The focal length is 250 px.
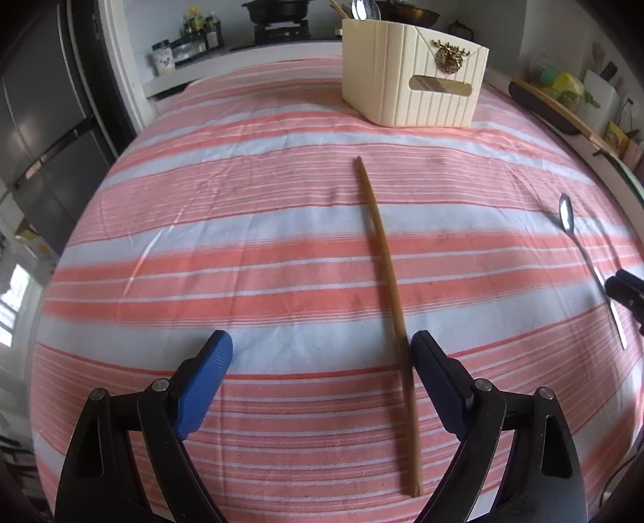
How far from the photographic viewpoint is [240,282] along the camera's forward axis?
136 mm

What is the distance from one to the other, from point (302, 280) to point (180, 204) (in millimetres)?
124

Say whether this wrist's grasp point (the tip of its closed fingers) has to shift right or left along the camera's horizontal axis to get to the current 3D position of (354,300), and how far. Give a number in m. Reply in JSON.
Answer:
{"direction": "right", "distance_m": 0.018}

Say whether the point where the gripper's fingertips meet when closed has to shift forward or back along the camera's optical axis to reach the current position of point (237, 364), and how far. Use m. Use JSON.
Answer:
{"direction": "back", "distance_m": 0.020}

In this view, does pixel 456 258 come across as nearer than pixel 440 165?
Yes

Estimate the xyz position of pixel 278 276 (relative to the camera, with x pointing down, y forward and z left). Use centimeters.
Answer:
(0.6, 13.7, 2.3)

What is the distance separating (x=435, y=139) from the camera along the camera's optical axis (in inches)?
8.78

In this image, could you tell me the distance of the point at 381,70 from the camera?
18.8 centimetres

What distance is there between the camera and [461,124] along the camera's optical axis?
0.806ft

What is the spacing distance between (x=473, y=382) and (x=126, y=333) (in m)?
0.18

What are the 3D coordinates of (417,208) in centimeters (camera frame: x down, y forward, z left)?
(-4.1, 16.5, -6.9)

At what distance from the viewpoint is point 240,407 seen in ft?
0.32

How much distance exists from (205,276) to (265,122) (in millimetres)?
201

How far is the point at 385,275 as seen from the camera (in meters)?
0.14

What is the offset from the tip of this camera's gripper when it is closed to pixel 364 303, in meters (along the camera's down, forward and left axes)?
(-0.016, -0.003, -0.023)

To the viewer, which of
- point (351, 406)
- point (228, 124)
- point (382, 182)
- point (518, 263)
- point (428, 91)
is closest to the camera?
point (351, 406)

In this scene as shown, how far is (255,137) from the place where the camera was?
8.88 inches

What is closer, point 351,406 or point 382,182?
point 351,406

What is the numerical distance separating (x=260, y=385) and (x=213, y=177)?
0.563 feet

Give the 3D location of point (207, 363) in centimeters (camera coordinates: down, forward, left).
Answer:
(3.8, 8.5, 4.4)

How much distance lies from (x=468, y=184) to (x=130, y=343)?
281 mm

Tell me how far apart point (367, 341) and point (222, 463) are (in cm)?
9.4

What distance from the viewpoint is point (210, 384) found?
3.32 inches

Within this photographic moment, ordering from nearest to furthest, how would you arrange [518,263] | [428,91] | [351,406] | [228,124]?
[351,406] < [518,263] < [428,91] < [228,124]

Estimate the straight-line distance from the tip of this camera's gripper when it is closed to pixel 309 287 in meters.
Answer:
0.02

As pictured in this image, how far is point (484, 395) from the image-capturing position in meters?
0.06

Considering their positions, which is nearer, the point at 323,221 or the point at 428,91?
the point at 323,221
